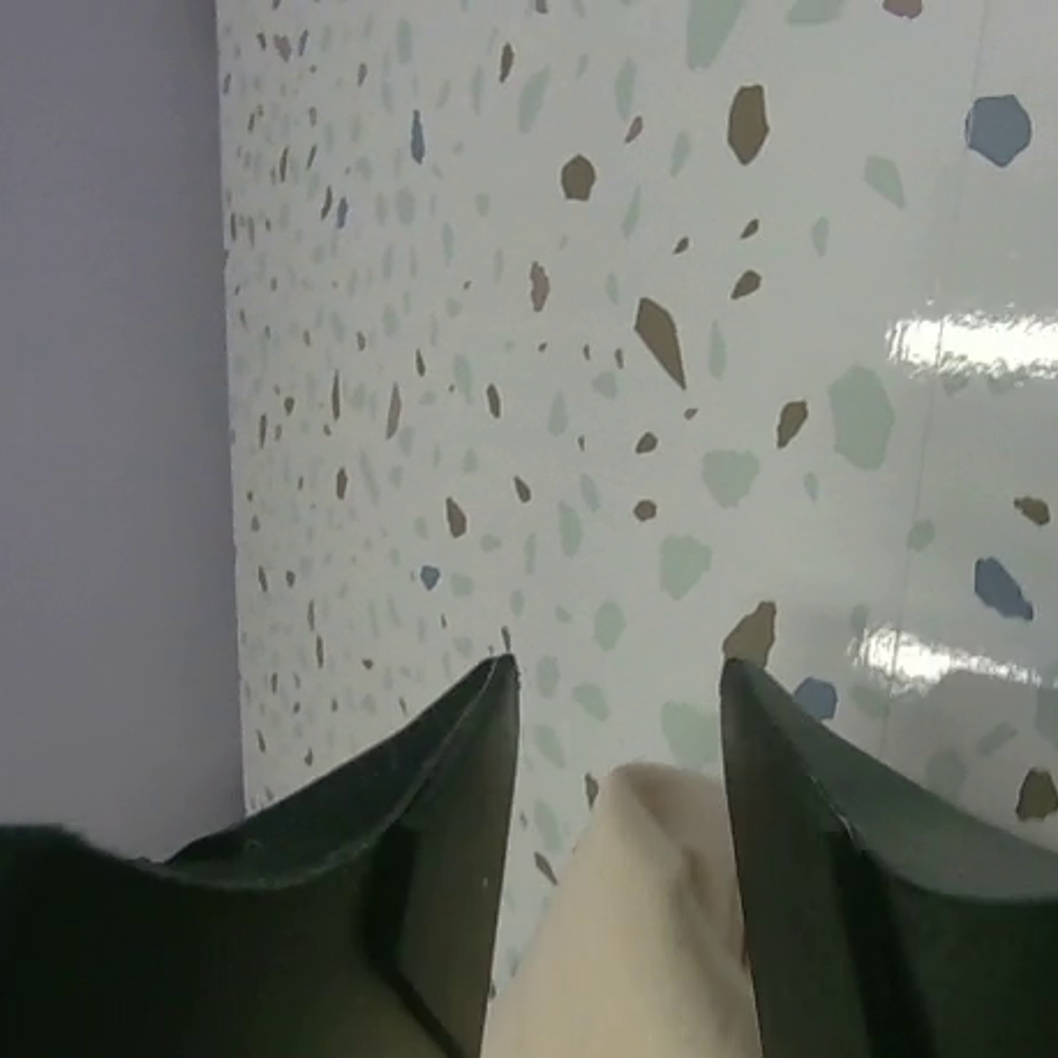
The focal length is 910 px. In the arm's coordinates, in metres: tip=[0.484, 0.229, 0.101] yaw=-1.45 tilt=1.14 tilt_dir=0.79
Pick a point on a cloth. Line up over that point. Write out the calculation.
Cloth: pixel (624, 1010)
Where the gripper would land: (935, 630)
Offset right in the picture: about -0.019 m
Offset up in the picture: about -0.072 m
Picture right, in the arm's axes = (cos(yaw), sin(yaw)) = (cos(-1.45), sin(-1.45)) = (0.121, -0.993)
Picture up, in the arm's axes = (-sin(yaw), cos(yaw)) = (0.993, 0.121)
Move = offset right * picture right + offset up * picture up = -0.019 * (0.121, -0.993) + (-0.072) * (0.993, 0.121) = (-0.074, 0.010) m
Target = tip + move = (0.484, 0.229) + (-0.074, 0.010) = (0.410, 0.239) m
Distance to move = sqrt((-0.074)^2 + 0.010^2) = 0.075 m
Lined up before the move (within 0.02 m)? 0.075 >= 0.02, so no
